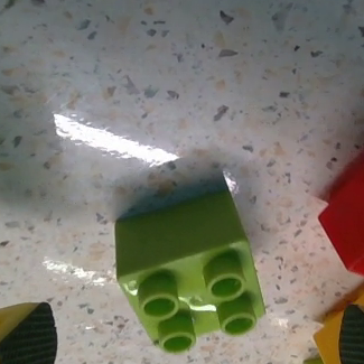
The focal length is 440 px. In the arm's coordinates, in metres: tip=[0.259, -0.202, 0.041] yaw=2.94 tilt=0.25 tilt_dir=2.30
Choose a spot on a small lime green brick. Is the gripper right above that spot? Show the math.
Small lime green brick: pixel (185, 273)
Going straight down, the gripper lands at: (188, 285)
Error right in the picture ≈ 0.000 m
Error up in the picture ≈ 0.003 m
Picture right, in the arm's axes = (cos(yaw), sin(yaw)) = (cos(2.94), sin(2.94)) = (-0.980, 0.200)
Picture up, in the arm's axes = (-sin(yaw), cos(yaw)) = (-0.200, -0.980)
Move = error right × picture right + error up × picture up = 0.000 × (-0.980, 0.200) + 0.003 × (-0.200, -0.980) = (-0.001, -0.003) m
New position = tip + move = (0.259, -0.202) + (-0.001, -0.003) = (0.258, -0.205) m
Distance to move = √((-0.001)² + (-0.003)²) = 0.003 m
Lined up (within 0.02 m)? 0.003 < 0.02, so yes
